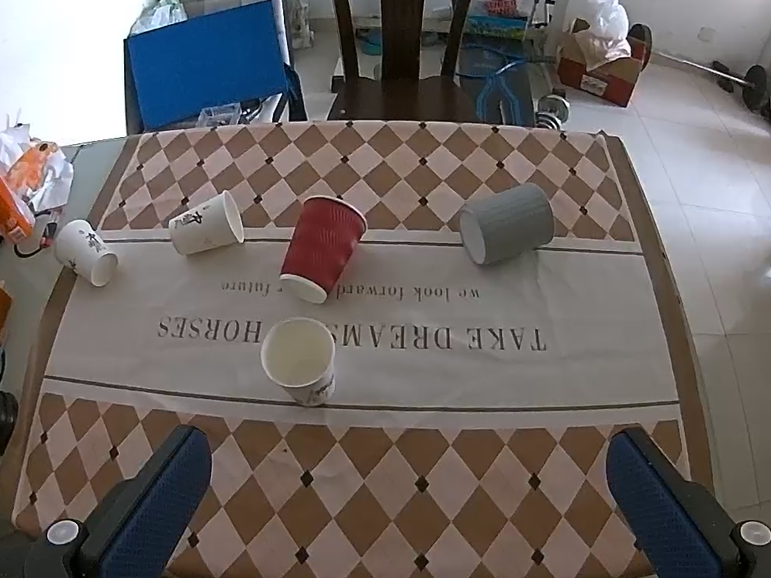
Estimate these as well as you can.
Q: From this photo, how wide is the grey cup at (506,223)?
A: Roughly 8.3 cm.
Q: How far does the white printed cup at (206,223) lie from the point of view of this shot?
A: About 57.9 cm.
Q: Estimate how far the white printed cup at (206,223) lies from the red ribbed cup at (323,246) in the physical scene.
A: Roughly 16.8 cm in a straight line.
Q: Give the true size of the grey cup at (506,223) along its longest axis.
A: I'd say 12.2 cm.
